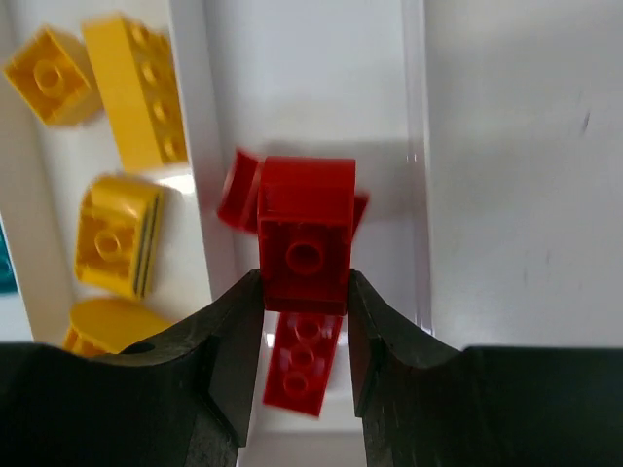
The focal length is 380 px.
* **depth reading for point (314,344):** 188 mm
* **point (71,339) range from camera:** 190 mm
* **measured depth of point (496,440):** 30 mm
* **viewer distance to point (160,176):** 200 mm
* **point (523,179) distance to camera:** 187 mm
